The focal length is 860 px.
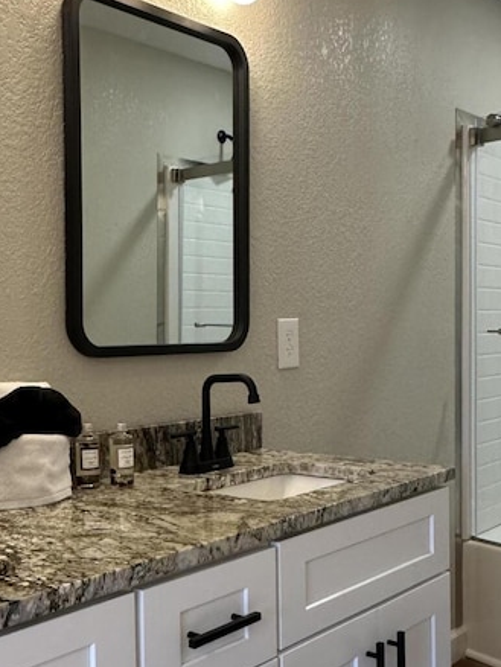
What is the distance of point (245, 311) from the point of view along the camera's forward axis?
6.80 feet

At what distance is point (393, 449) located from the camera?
2646 mm

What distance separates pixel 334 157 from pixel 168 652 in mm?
1579

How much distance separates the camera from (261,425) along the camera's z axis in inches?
83.1

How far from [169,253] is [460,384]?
4.86 feet

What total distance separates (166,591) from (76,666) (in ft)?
0.52

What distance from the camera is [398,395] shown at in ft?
8.77

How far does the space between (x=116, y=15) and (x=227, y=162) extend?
1.36ft

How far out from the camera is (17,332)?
1.60 metres

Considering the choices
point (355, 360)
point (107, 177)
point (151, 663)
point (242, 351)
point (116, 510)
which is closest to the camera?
point (151, 663)

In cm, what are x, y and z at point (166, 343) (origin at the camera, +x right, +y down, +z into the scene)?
(-18, 2, 189)

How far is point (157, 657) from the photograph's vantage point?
1.14 meters

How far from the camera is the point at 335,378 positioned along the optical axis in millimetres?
2400

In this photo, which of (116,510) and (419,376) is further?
(419,376)

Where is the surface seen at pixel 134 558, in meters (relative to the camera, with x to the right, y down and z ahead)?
(-0.15, 0.30, 1.13)

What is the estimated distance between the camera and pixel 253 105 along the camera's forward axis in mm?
2126

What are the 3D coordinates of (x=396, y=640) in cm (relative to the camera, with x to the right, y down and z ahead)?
(28, 59, 164)

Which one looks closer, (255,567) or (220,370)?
(255,567)

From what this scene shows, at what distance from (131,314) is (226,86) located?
610mm

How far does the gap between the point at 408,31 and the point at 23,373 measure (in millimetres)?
1773

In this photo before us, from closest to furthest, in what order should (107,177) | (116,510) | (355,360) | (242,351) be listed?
(116,510) < (107,177) < (242,351) < (355,360)

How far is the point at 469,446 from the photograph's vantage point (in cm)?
303

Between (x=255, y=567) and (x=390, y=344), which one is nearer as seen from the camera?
(x=255, y=567)
